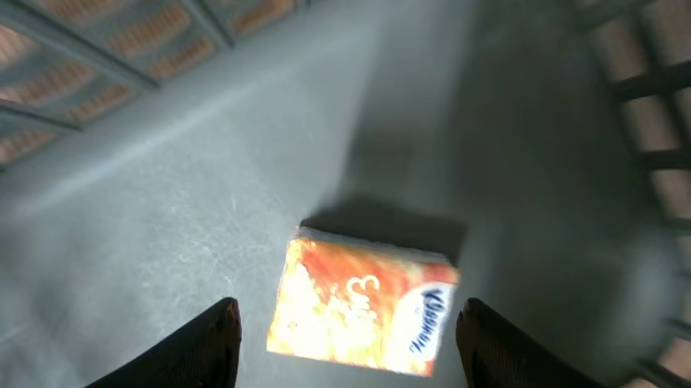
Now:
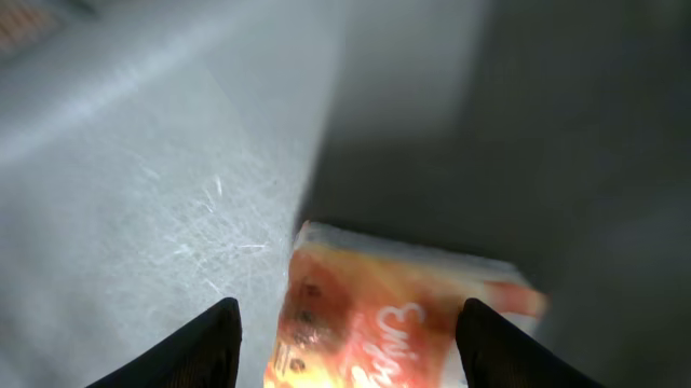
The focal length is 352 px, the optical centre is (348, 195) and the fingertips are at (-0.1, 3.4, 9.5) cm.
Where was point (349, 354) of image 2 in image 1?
[328, 313]
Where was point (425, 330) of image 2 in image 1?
[380, 294]
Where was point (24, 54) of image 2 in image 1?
[110, 114]
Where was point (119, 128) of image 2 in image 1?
[164, 162]
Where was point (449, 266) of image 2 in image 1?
[397, 253]
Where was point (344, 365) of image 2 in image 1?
[325, 321]
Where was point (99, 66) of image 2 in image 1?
[159, 118]
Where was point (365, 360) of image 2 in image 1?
[340, 317]
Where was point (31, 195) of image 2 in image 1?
[93, 211]
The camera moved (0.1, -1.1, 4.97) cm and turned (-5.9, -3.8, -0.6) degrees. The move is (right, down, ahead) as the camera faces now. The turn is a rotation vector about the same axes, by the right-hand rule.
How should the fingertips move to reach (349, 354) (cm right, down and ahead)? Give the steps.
Same point in image 1: (328, 313)
Lens distortion: small
Corrected for the turn = (328, 313) rotated by (5.9, 3.8, 0.6) degrees = (351, 274)
Shift in y = 274 - 354 = -80 px
Pixels from centre = 274 - 195 = 79 px
Depth = (focal length * move down - pixels from centre * move ahead) / shift = (352 * (-1.1) - 79 * 4.97) / (-80) = (-387.2 - 392.63) / (-80) = -779.83 / (-80) = 9.7 cm
Right of the camera = (x - centre x) * depth / focal length = (349 - 348) * 9.7 / 352 = 0.0 cm
Down from the camera = (y - centre y) * depth / focal length = (354 - 195) * 9.7 / 352 = 4.4 cm
Offset = (right, down, depth) - fingertips = (0.0, 4.4, 9.7) - (-0.1, 3.4, 9.5) = (0.1, 1.0, 0.2) cm
Between the fingers? maybe
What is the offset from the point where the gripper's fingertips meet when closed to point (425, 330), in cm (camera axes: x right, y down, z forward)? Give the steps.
Same point in image 1: (380, 294)
Lens distortion: small
Corrected for the turn = (380, 294) rotated by (5.9, 3.8, 0.6) degrees = (402, 257)
Shift in y = 257 - 330 = -73 px
Pixels from centre = 257 - 195 = 62 px
Depth = (focal length * move down - pixels from centre * move ahead) / shift = (352 * (-1.1) - 62 * 4.97) / (-73) = (-387.2 - 308.14) / (-73) = -695.34 / (-73) = 9.5 cm
Right of the camera = (x - centre x) * depth / focal length = (425 - 348) * 9.5 / 352 = 2.1 cm
Down from the camera = (y - centre y) * depth / focal length = (330 - 195) * 9.5 / 352 = 3.6 cm
Offset = (right, down, depth) - fingertips = (2.1, 3.6, 9.5) - (-0.1, 3.4, 9.5) = (2.2, 0.2, 0.0) cm
Between the fingers? maybe
